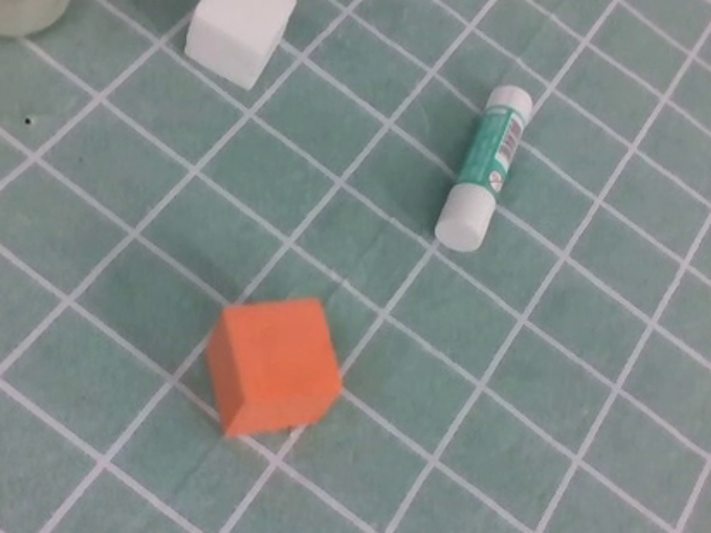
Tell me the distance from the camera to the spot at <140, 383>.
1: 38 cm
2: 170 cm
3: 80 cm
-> 1
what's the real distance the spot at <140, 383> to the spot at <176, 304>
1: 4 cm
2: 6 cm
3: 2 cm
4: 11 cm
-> 1
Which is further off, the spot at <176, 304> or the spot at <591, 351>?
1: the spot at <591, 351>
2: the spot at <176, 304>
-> 1
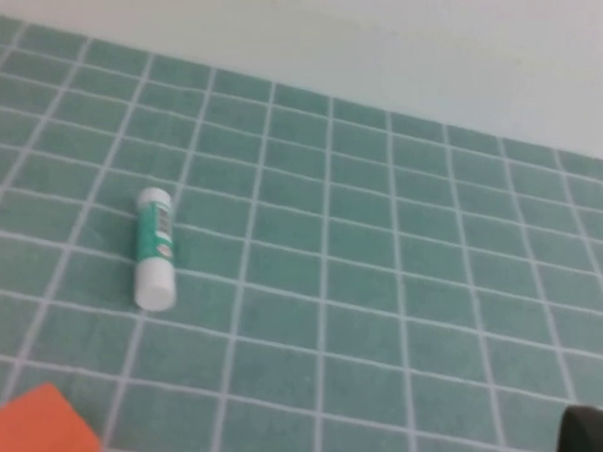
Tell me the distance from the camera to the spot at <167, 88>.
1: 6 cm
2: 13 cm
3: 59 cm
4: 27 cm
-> 3
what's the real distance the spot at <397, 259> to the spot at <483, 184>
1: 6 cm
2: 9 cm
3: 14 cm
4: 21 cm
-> 3
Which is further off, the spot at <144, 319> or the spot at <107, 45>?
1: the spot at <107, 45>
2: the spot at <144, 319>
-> 1
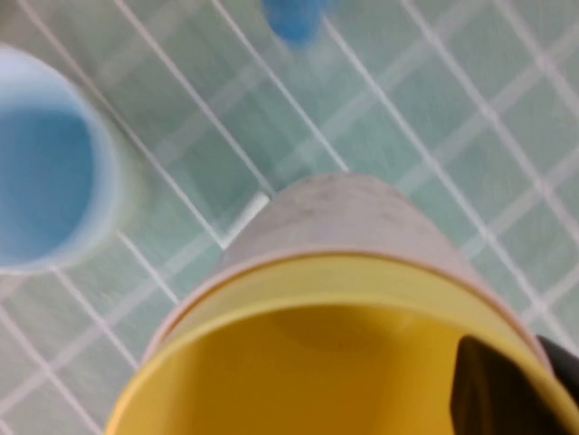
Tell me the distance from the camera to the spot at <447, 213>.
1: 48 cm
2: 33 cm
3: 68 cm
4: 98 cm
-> 2
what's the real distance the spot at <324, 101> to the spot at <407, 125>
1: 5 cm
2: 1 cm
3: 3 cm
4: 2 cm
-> 1
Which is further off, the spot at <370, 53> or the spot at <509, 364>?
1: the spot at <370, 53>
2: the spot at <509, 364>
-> 1
